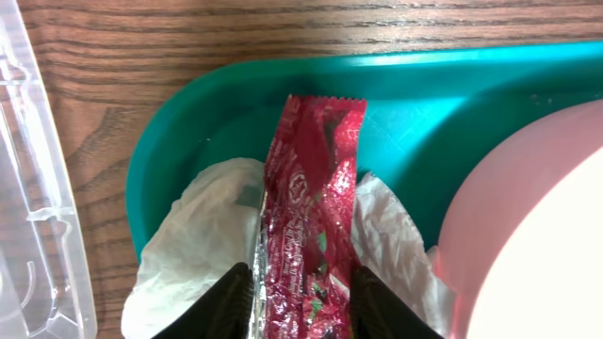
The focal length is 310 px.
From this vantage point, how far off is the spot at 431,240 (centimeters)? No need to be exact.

11

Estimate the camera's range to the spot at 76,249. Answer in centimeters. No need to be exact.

12

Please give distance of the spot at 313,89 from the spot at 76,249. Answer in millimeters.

111

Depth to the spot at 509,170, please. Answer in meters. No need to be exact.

0.08

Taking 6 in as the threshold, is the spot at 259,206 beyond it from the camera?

no

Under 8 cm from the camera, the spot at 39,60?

no

